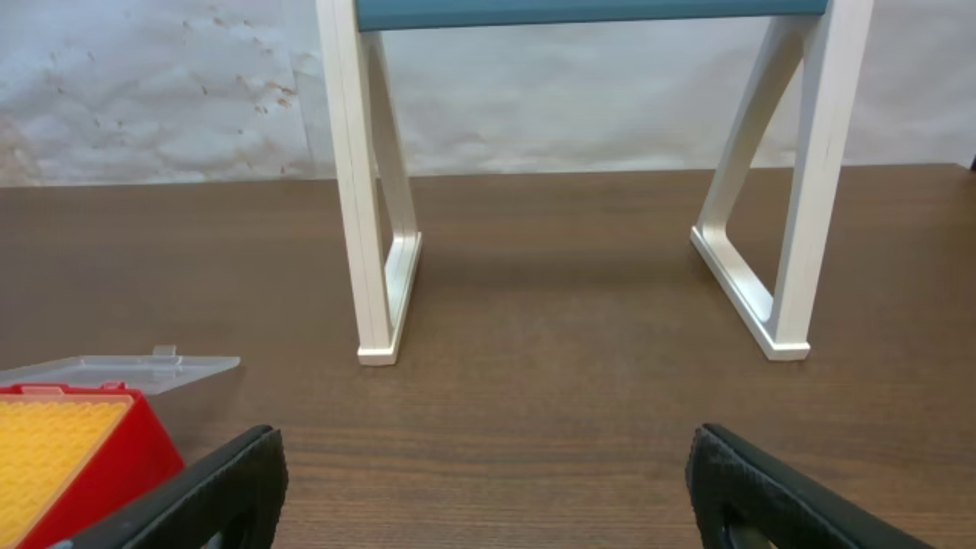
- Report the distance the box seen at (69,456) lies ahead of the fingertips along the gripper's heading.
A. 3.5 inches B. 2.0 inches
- A. 3.5 inches
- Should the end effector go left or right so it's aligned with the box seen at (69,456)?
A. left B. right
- A. left
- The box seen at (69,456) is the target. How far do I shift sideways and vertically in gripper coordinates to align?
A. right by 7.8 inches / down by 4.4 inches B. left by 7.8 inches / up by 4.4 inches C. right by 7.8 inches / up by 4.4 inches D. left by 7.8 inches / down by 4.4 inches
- D. left by 7.8 inches / down by 4.4 inches
